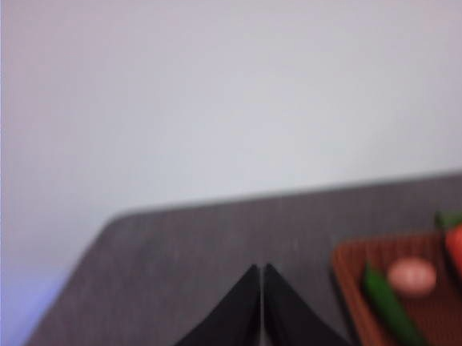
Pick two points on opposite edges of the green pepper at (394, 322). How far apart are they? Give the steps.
Physical size ≈ 2.6 cm
Opposite edges: (388, 328), (406, 313)
Size in the image = √((406 - 388)² + (328 - 313)²) = 23 px
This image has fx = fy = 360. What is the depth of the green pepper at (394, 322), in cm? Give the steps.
Distance from the camera = focal length · physical size / size in the image = 360 · 2.6 / 23 = 40.7 cm
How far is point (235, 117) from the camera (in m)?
0.71
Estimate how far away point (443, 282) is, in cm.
47.2
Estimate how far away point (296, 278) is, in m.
0.53
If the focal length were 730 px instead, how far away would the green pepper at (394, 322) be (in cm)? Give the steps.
Distance from the camera = focal length · physical size / size in the image = 730 · 2.6 / 23 = 82.5 cm
